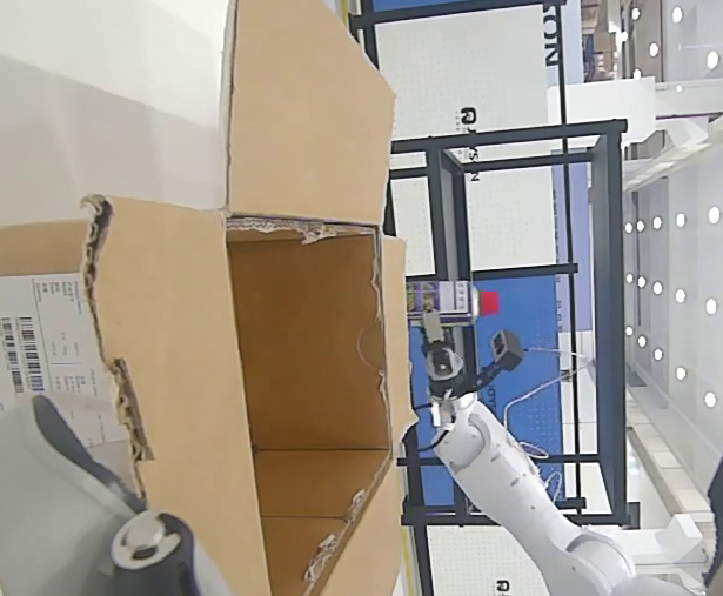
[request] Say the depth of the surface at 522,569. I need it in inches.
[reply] approximately 121.9 inches
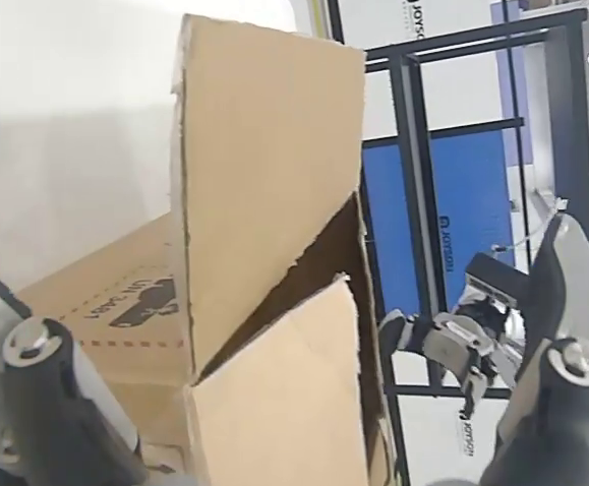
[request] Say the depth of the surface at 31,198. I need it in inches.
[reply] approximately 12.0 inches
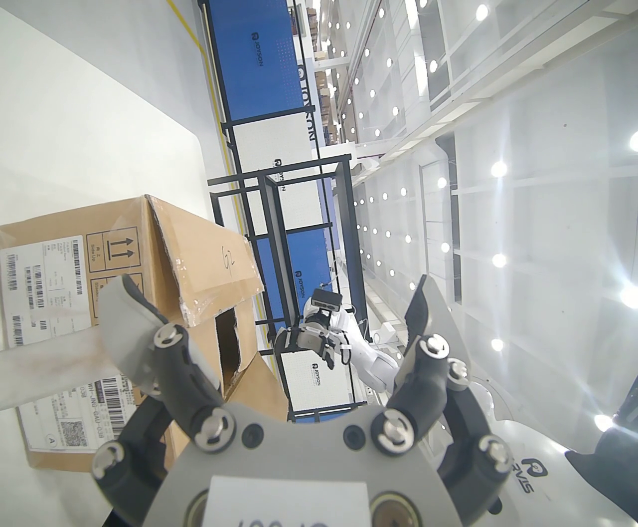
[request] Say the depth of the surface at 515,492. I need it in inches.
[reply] approximately 11.5 inches
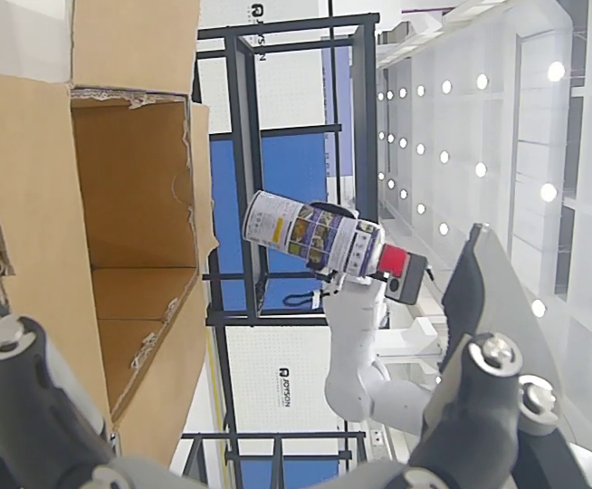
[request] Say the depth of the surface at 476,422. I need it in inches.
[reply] approximately 3.0 inches
